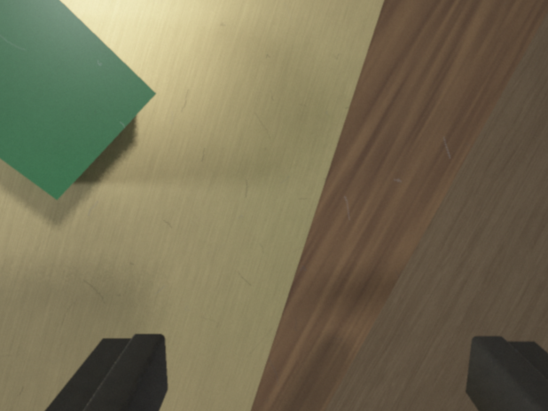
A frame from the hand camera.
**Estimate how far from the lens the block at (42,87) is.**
9.1 cm

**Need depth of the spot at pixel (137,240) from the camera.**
13.7 cm

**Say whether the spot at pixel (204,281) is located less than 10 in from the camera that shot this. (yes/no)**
yes

